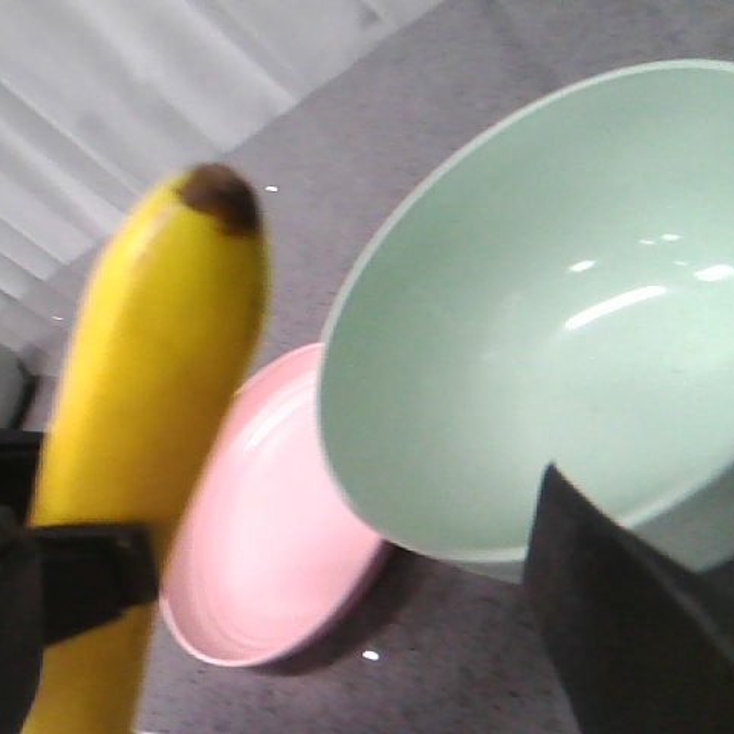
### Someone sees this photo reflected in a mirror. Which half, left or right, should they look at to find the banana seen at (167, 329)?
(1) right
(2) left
(1) right

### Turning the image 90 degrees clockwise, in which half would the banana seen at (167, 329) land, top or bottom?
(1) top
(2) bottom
(1) top

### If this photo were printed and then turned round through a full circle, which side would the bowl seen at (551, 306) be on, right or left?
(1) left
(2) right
(2) right

